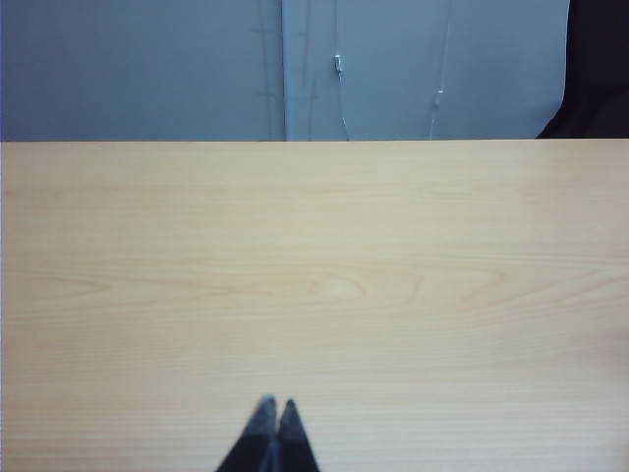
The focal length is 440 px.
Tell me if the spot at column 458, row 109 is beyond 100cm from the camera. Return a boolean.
True
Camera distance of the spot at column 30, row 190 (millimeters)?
554
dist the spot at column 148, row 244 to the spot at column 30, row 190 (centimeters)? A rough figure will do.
23
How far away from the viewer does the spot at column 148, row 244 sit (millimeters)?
445
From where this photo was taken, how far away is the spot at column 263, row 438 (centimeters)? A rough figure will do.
8
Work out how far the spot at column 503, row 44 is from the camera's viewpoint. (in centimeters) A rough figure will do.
184
